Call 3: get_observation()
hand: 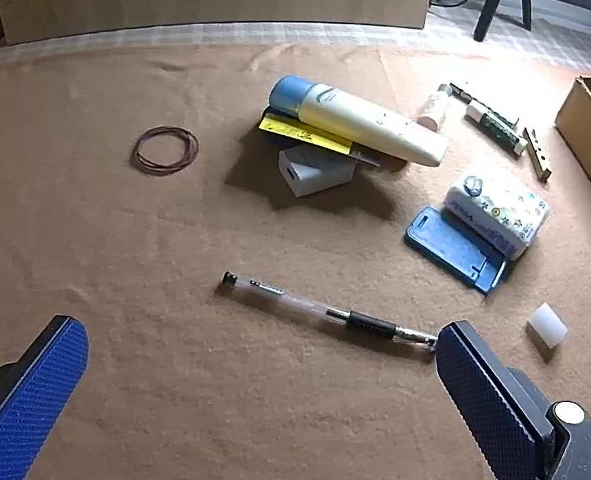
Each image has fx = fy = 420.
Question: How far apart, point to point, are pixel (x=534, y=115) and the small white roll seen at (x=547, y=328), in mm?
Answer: 252 mm

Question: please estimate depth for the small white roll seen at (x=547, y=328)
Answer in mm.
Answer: 252 mm

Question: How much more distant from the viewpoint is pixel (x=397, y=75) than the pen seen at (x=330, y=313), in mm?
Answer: 144 mm

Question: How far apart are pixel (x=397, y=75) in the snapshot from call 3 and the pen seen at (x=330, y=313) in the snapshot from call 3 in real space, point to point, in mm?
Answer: 269 mm

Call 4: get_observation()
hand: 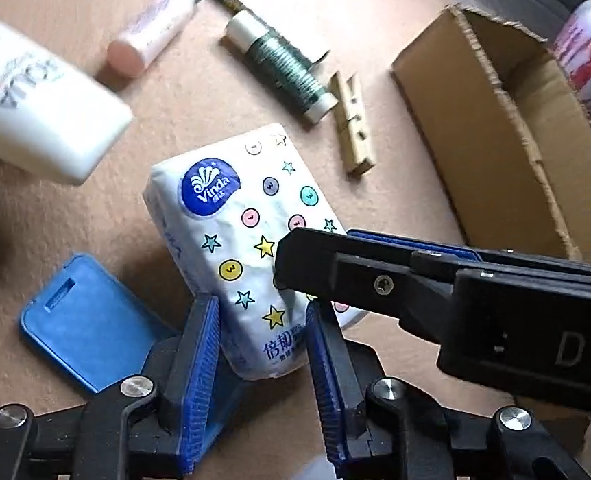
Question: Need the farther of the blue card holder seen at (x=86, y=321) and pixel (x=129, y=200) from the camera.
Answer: pixel (x=129, y=200)

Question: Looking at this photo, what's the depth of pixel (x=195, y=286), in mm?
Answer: 126 mm

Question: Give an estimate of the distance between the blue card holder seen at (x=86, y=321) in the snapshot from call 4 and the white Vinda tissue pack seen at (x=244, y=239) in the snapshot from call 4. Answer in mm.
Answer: 61 mm

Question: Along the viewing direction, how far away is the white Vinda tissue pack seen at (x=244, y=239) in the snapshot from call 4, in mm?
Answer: 125 mm

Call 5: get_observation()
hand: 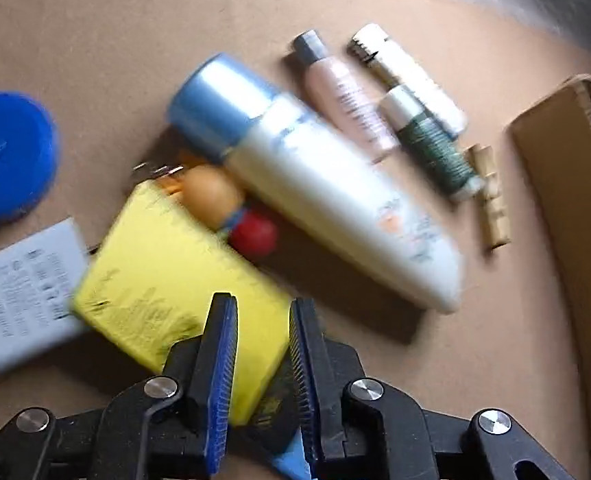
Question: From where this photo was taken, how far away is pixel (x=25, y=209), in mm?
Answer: 121 mm

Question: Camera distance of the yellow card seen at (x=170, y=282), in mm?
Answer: 123 mm

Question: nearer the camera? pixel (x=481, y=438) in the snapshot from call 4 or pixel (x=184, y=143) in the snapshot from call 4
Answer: pixel (x=481, y=438) in the snapshot from call 4

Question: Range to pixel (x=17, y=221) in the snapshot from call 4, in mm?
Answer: 126 mm

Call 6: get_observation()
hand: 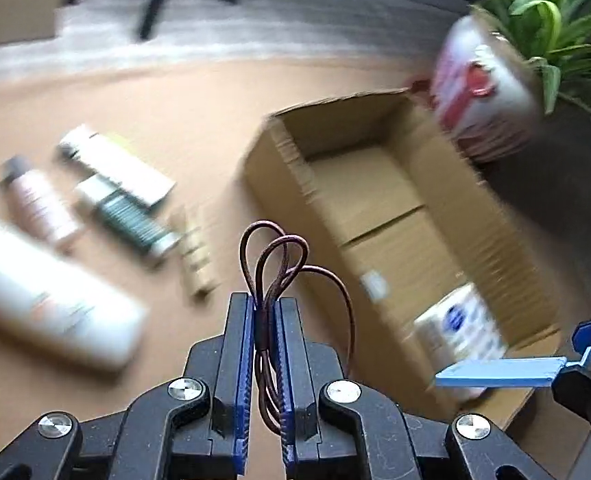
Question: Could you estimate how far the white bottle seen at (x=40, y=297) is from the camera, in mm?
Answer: 185 mm

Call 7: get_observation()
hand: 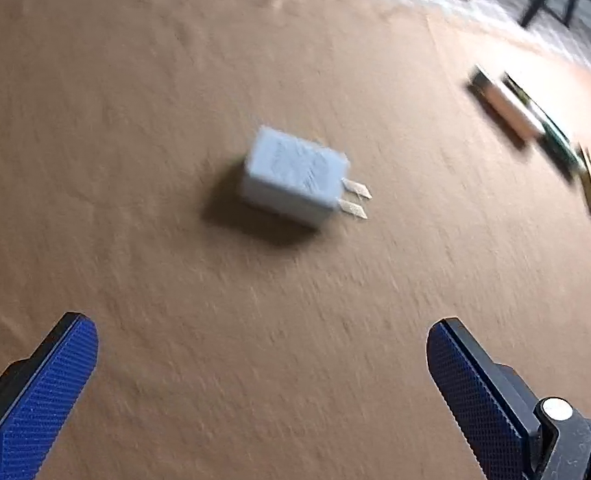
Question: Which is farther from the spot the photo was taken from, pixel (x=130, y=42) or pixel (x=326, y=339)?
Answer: pixel (x=130, y=42)

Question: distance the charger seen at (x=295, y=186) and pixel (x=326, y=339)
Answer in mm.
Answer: 71 mm

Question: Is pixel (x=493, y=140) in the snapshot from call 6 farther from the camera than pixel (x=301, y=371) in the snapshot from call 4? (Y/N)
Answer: Y

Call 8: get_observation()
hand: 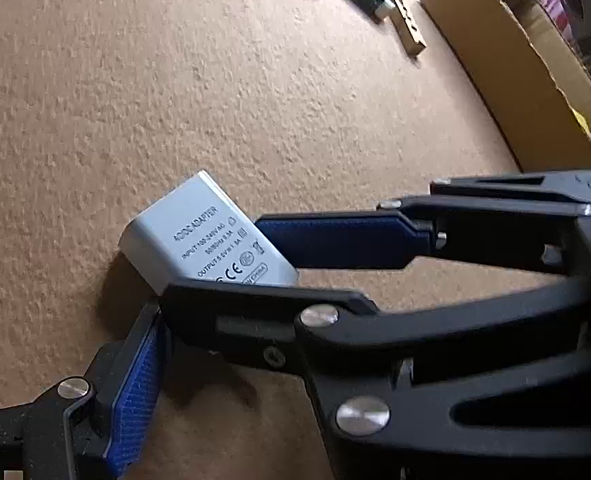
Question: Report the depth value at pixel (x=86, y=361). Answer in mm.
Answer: 111 mm

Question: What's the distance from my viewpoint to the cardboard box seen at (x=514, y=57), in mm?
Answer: 261 mm

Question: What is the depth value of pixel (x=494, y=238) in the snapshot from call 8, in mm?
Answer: 114 mm

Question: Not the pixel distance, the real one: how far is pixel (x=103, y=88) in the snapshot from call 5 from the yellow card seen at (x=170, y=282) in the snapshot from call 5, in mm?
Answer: 85 mm

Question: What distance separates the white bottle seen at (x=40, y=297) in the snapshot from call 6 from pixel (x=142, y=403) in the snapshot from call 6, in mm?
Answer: 150 mm

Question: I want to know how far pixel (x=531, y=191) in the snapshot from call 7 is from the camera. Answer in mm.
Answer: 266 mm

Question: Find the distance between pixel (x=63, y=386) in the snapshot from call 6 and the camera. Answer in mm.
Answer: 188 mm

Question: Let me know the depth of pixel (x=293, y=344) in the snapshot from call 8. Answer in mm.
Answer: 80 mm

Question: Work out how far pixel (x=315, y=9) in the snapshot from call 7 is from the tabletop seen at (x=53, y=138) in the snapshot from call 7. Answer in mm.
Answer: 211 mm

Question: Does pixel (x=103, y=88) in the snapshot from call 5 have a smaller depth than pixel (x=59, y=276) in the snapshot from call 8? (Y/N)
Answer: N

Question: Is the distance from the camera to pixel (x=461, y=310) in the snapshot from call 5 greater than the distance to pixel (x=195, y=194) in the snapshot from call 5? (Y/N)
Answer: Y

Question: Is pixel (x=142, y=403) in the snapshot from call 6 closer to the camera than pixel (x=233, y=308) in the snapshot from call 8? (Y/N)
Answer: Y

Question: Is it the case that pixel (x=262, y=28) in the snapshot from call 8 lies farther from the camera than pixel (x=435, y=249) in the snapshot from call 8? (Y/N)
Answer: Y

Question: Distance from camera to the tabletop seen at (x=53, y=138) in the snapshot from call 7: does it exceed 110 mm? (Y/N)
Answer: Y

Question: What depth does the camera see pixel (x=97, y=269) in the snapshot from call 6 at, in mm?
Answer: 226 mm

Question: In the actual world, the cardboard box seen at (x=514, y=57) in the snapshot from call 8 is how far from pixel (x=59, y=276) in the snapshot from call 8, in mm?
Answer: 313 mm

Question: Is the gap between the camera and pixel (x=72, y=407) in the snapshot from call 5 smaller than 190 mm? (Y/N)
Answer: Y

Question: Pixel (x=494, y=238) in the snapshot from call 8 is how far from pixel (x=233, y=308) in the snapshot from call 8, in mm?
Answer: 76 mm

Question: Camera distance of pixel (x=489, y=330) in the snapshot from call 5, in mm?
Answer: 202 mm

